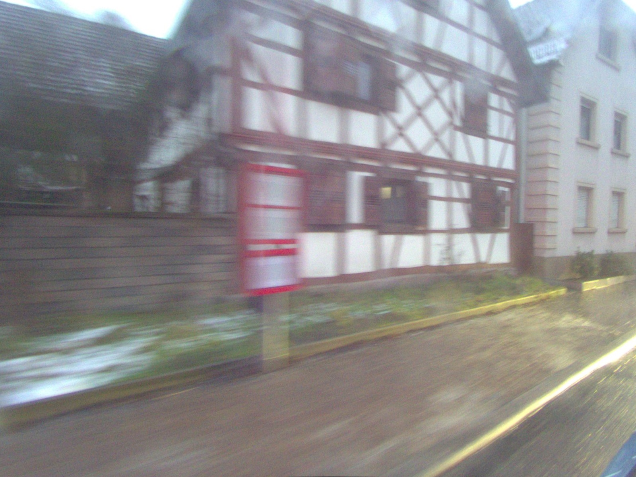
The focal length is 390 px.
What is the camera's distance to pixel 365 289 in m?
7.38

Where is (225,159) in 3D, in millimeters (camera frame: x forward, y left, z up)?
(6210, 1435, 1180)

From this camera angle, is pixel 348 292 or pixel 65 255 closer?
pixel 65 255

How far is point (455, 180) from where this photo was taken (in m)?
9.07

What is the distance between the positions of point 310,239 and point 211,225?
6.07 feet

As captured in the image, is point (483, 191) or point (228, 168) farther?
point (483, 191)

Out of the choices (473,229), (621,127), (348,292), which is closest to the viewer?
(348,292)

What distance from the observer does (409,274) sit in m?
8.13

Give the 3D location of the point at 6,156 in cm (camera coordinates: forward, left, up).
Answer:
(508, 390, 100)

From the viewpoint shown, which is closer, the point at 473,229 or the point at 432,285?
the point at 432,285

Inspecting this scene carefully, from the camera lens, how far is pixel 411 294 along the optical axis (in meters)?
7.19

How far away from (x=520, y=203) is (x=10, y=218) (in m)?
11.9

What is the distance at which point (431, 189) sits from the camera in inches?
334

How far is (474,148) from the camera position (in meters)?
9.26

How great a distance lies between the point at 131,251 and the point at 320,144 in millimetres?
3444

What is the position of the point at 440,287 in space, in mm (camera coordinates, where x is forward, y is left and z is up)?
(7676, -2417, -933)

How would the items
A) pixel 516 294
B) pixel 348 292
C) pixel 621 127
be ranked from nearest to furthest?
pixel 348 292, pixel 516 294, pixel 621 127

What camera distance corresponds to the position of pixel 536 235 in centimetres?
1118

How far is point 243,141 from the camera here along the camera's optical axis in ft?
20.5

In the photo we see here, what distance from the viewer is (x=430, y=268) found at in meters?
8.54

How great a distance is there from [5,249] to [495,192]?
9.59 meters

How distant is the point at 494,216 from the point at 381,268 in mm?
4029

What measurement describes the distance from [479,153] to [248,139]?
5.88m
